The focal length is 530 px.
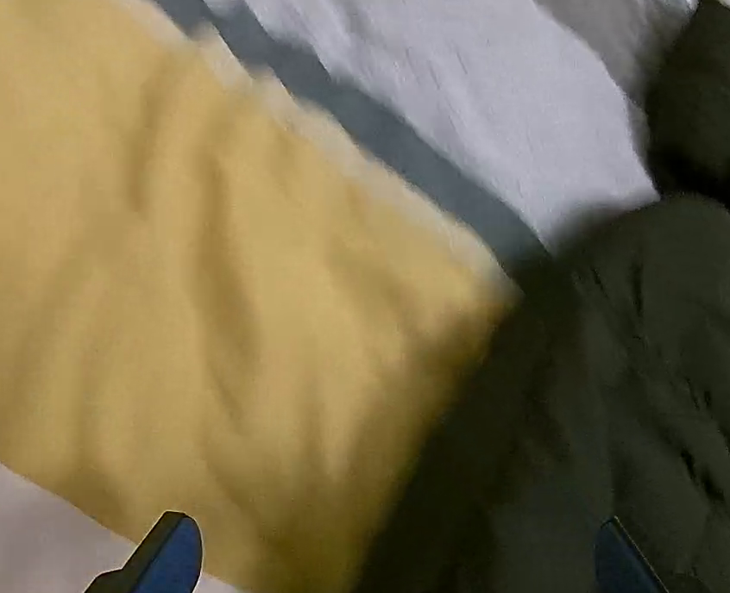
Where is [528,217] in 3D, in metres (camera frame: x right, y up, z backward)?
(0.068, 0.034, -0.218)

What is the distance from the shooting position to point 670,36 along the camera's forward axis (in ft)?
1.216

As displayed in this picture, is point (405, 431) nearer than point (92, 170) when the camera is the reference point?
No

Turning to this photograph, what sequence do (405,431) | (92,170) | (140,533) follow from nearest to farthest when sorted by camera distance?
(140,533)
(92,170)
(405,431)

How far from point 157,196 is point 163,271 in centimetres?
2.5

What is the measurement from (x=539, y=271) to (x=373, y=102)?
0.096 meters

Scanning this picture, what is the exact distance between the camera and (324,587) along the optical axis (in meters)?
0.154

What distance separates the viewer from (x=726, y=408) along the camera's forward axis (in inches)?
6.91

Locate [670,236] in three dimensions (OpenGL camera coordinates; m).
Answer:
(0.135, 0.031, -0.212)

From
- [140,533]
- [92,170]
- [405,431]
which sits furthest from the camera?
[405,431]

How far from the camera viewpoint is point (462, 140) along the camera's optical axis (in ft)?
0.699

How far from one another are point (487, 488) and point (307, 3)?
199mm

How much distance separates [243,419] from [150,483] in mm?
35

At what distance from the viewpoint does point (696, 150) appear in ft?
0.871

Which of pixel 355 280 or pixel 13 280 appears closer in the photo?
pixel 13 280

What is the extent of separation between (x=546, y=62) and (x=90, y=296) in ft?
0.828

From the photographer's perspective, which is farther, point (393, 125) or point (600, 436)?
point (393, 125)

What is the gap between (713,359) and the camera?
0.589 feet

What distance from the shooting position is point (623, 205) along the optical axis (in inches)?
10.04

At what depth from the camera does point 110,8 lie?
0.544ft

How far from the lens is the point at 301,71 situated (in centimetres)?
19.2

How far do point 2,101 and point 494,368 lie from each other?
19.8 cm

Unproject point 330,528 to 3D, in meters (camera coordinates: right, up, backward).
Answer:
(-0.012, -0.073, -0.159)
